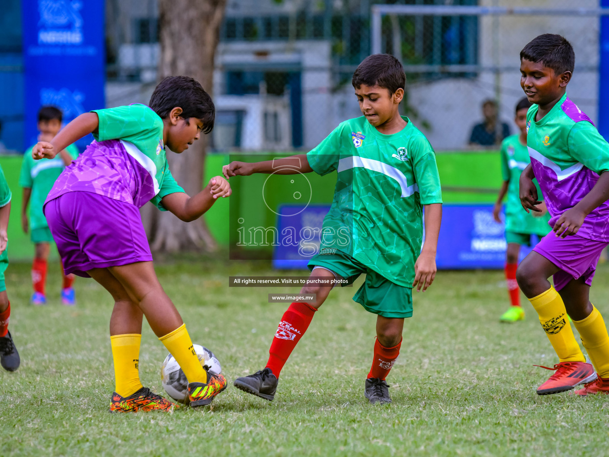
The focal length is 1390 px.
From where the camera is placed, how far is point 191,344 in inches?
247

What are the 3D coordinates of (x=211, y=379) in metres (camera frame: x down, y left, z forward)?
(0.69, 0.43, 6.35)

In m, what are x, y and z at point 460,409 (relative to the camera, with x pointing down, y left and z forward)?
(0.81, -0.70, 6.23)

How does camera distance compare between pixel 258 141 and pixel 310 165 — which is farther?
pixel 258 141

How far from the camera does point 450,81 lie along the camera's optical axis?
2723 centimetres

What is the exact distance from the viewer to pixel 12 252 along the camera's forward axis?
2043cm

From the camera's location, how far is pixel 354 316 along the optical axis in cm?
1308

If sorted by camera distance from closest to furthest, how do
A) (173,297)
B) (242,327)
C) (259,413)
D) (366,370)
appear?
1. (259,413)
2. (366,370)
3. (242,327)
4. (173,297)

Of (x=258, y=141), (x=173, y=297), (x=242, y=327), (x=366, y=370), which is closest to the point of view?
(x=366, y=370)

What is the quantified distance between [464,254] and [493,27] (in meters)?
8.79

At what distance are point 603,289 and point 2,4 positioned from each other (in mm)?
13346

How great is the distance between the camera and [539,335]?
10776mm

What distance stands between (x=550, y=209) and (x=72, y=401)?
2.55m

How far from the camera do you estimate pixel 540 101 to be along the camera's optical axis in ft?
22.2

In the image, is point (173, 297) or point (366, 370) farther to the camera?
point (173, 297)

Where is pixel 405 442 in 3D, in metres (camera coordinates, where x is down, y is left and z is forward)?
(0.79, -0.38, 5.14)

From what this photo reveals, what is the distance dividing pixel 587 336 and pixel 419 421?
1.59 metres

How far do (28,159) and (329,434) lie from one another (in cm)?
900

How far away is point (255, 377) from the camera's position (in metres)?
6.26

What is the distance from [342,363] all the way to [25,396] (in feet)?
8.29

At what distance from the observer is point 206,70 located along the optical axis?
20.4m

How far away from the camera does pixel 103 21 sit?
769 inches

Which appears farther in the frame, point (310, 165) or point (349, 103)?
point (349, 103)
